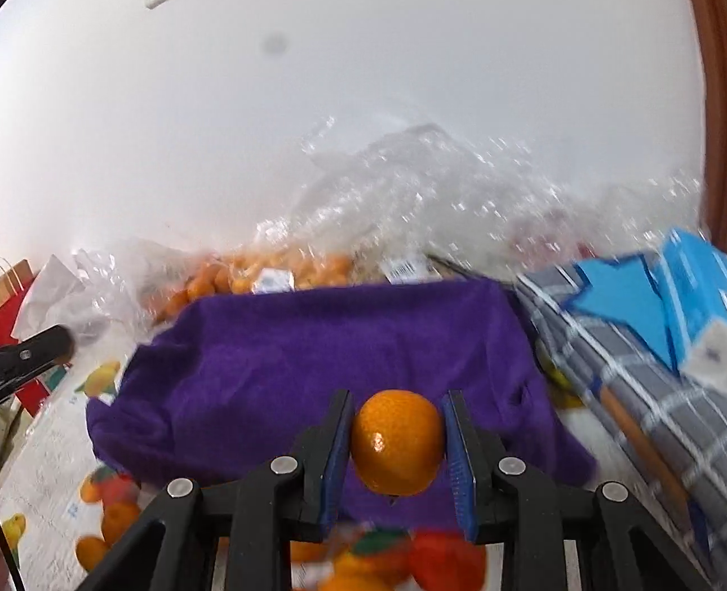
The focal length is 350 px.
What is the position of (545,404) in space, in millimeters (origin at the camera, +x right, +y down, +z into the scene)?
(106, 63, 175)

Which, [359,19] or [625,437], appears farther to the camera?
[359,19]

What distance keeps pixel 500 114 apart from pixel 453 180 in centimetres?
11.2

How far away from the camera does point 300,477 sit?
2.86 inches

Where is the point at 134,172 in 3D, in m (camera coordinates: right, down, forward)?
(-0.396, -0.213, 0.475)

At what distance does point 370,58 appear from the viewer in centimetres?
36.0

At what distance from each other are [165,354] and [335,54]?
395mm

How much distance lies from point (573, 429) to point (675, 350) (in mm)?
107

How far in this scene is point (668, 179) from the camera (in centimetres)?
33.6

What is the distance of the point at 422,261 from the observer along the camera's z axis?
354mm

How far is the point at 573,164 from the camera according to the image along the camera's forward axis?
37.1cm

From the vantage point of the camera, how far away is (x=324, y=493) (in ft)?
0.224

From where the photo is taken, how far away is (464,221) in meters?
0.379

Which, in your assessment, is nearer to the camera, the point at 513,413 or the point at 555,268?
the point at 513,413

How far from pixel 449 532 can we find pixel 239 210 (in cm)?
47.2

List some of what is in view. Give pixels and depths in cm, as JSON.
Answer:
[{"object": "glossy orange mandarin", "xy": [398, 448], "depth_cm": 9.4}, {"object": "purple towel", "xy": [334, 369], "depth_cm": 28.7}]

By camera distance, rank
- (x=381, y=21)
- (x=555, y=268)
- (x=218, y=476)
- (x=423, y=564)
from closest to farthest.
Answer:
(x=423, y=564) < (x=218, y=476) < (x=555, y=268) < (x=381, y=21)

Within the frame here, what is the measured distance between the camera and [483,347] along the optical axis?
264 millimetres
